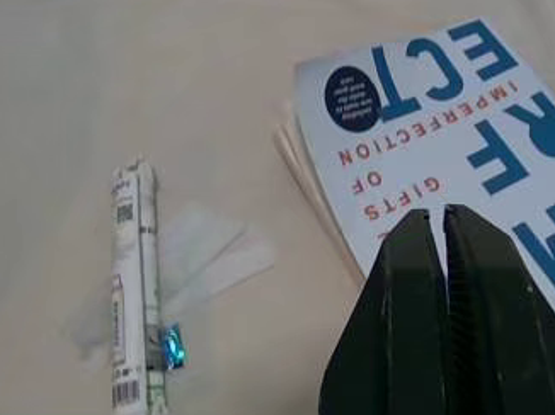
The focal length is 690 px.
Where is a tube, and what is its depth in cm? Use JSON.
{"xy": [138, 327], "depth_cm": 34.5}
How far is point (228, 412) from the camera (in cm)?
33.6
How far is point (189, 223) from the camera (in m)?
0.383
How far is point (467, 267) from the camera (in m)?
0.087
